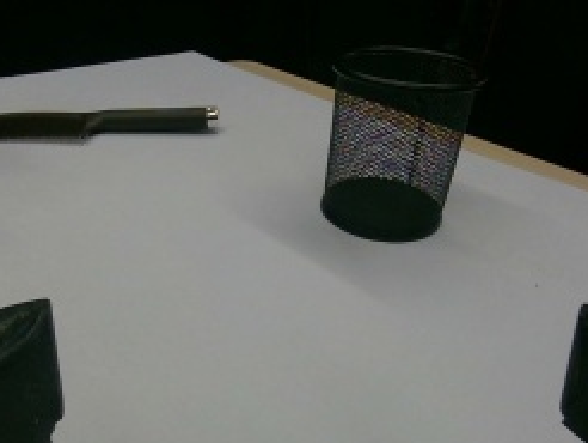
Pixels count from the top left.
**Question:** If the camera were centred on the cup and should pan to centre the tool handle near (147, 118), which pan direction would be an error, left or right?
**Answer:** Right

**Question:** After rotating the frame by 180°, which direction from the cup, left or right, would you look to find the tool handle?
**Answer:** Right

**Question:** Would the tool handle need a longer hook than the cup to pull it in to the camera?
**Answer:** Yes

